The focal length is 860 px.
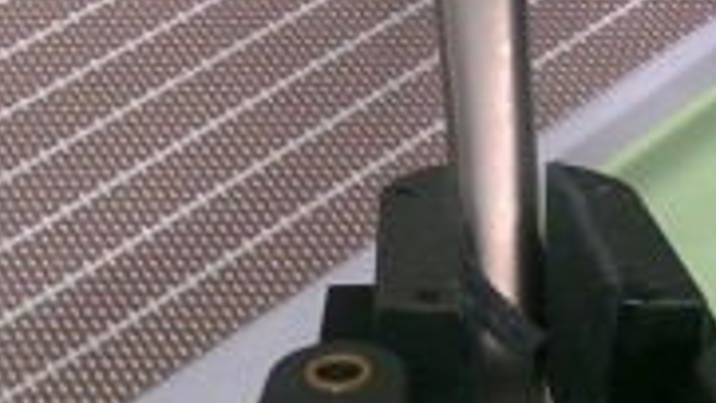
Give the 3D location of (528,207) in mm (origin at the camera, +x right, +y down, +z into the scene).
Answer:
(20, 1, 101)

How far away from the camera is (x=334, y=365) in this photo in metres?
0.073

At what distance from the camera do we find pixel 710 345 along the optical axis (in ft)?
0.241

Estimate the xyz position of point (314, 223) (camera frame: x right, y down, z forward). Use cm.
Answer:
(-0.8, 0.4, 15.7)

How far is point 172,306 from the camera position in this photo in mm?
151

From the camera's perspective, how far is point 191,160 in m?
0.164

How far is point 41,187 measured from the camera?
0.162m

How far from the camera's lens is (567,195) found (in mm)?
94

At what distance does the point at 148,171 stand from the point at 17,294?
0.032 meters

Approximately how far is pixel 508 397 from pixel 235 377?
0.214ft

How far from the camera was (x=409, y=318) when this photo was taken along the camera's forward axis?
7.5 cm

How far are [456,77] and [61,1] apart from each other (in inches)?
4.26

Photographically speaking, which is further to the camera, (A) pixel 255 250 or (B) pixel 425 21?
(B) pixel 425 21

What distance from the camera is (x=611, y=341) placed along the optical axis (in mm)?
74

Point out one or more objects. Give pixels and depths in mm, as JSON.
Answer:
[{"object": "striped placemat", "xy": [9, 92], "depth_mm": 171}, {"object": "utensil", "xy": [480, 53], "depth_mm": 103}]

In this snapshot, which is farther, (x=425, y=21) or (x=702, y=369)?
(x=425, y=21)

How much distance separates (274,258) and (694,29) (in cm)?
9.7

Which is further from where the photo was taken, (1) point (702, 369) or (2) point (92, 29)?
(2) point (92, 29)
